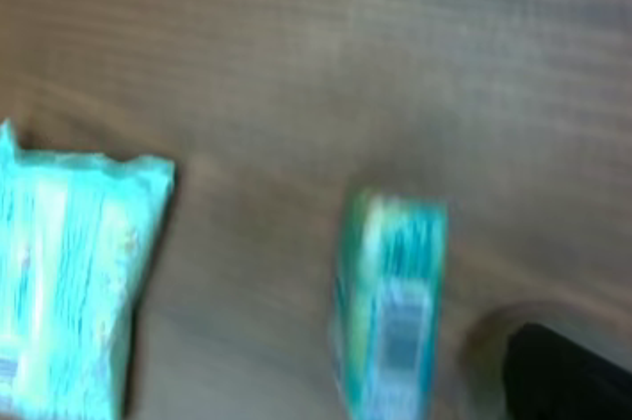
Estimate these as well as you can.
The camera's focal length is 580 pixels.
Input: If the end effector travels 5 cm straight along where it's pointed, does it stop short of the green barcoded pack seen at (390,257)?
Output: Yes.
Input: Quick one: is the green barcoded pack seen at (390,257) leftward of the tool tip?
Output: No.
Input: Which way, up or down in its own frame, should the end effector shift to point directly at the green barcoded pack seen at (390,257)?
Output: Down.
